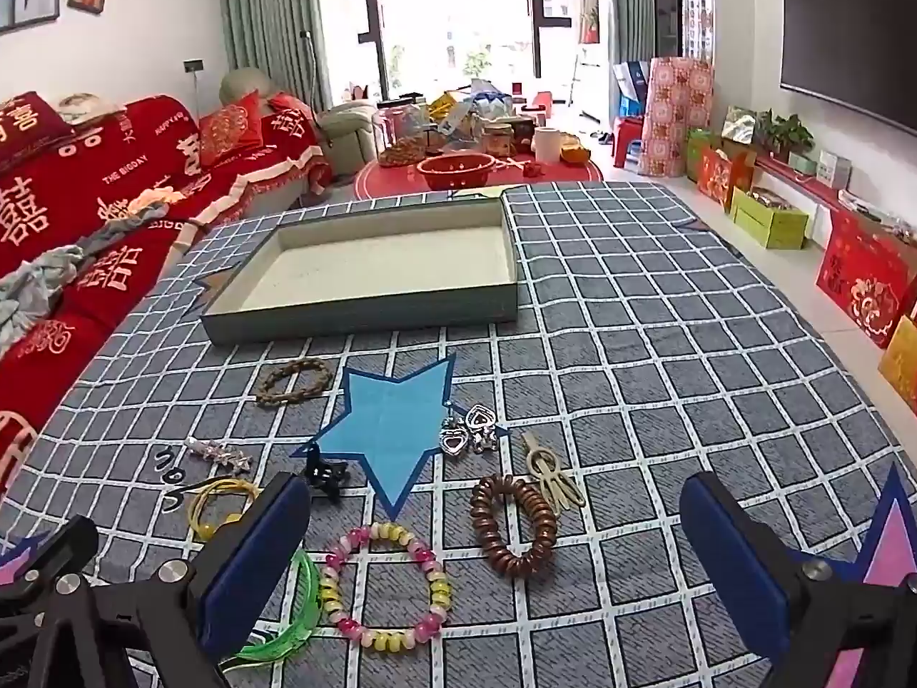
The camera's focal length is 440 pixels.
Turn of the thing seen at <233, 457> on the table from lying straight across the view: 12°
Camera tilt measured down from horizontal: 38°
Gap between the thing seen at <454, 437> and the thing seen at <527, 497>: 3.2 cm
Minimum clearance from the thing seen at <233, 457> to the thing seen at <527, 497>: 15.1 cm
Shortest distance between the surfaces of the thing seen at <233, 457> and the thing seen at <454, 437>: 12.9 cm
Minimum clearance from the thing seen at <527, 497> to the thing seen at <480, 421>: 3.1 cm
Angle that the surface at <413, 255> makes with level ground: 2°
